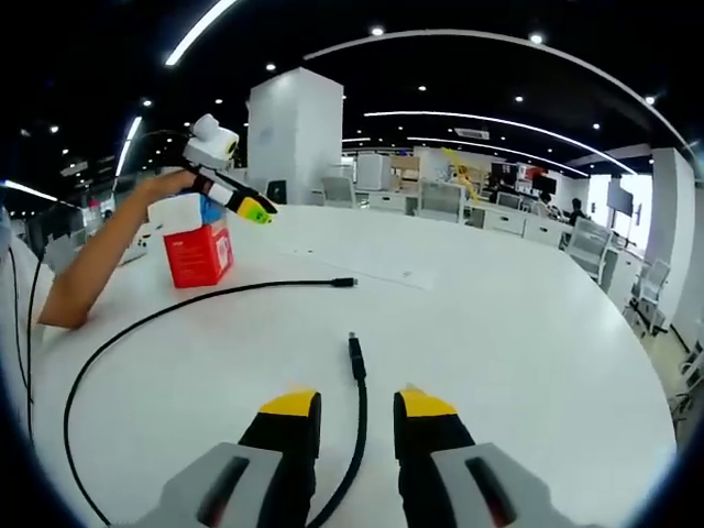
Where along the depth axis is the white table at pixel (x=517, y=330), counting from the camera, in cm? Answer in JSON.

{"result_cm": 22.7}

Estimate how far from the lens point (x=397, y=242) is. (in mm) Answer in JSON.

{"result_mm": 527}

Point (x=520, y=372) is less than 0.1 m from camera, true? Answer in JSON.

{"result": false}

